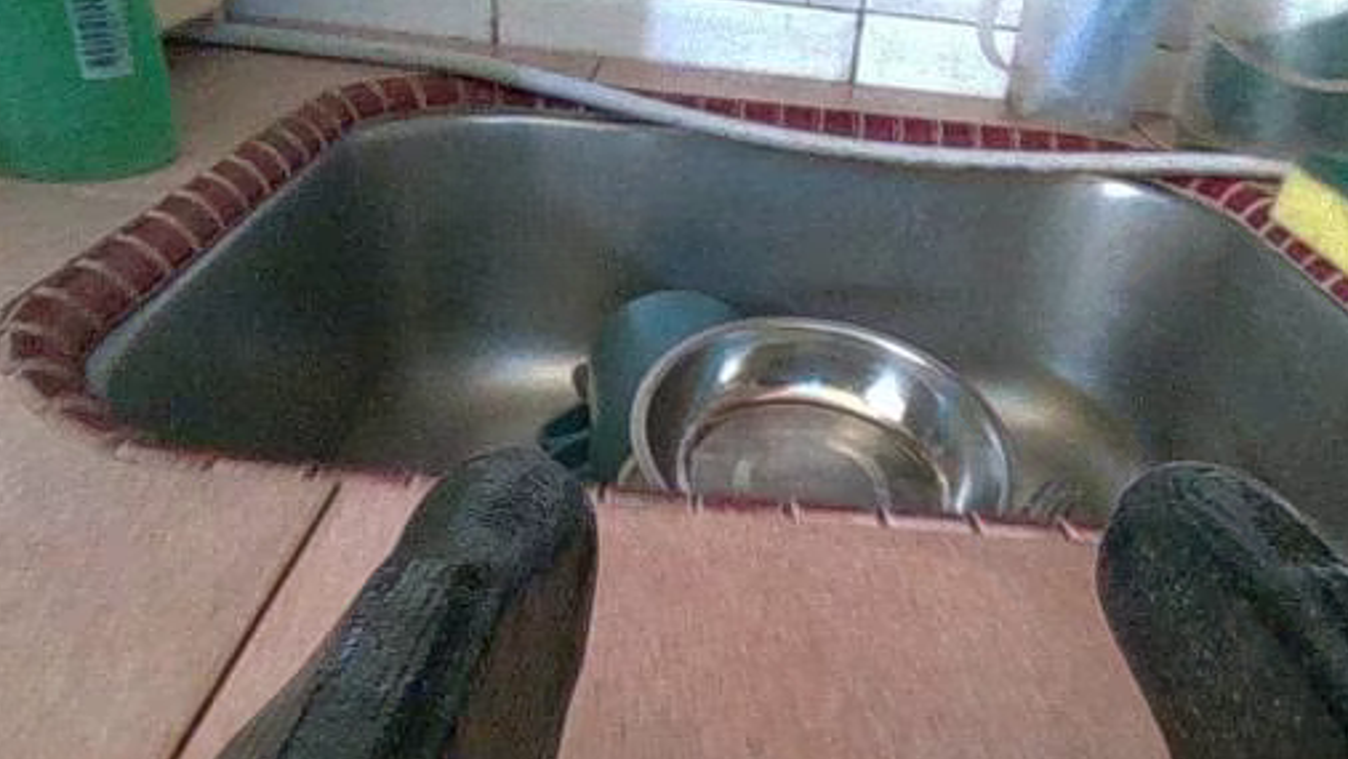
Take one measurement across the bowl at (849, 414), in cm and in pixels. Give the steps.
Actual span ≈ 13.9 cm
Endpoints: (636, 397), (999, 427)
Span in the image = sqrt((999 - 636)^2 + (427 - 397)^2) = 364 px
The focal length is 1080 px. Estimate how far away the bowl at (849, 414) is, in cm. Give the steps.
Distance from the camera = focal length * actual span / span in the image = 1080 * 13.9 / 364 = 41.2 cm
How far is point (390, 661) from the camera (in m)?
0.07
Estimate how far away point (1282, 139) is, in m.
0.47
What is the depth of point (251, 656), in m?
0.17
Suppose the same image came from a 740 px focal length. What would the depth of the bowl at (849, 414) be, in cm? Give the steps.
Distance from the camera = focal length * actual span / span in the image = 740 * 13.9 / 364 = 28.3 cm
